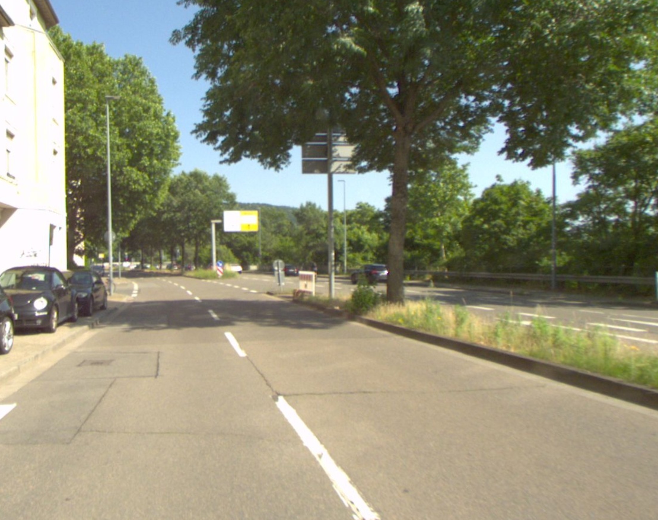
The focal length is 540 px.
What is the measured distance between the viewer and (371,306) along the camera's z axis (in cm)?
1486

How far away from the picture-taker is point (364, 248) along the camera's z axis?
6372cm

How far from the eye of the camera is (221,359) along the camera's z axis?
9.44 meters

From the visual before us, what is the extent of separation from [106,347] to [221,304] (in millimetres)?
11055

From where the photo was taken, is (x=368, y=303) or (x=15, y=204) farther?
(x=15, y=204)

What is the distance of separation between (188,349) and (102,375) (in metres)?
2.83

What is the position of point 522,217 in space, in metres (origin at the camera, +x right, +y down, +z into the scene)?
(10.47, -2.47, 36.34)

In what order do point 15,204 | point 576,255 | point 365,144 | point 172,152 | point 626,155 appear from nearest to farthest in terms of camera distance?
point 365,144 < point 15,204 < point 626,155 < point 576,255 < point 172,152

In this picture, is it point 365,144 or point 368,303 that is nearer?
point 368,303

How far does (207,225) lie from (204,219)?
7.18ft

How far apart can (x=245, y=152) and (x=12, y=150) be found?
13020mm

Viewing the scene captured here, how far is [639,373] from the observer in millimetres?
7957

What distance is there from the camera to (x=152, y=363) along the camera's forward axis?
875cm

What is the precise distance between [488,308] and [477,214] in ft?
57.9

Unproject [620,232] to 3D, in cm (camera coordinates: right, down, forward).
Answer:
(1296, -123, 3069)

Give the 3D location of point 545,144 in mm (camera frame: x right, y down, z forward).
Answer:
(4570, -2630, 14324)

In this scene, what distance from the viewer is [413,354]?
10212mm

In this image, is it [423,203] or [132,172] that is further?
[423,203]

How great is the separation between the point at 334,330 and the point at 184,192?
5343cm

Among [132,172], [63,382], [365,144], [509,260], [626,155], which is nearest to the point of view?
[63,382]

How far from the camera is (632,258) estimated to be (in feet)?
96.3

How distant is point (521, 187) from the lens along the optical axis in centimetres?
3889

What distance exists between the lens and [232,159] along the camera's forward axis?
553 inches
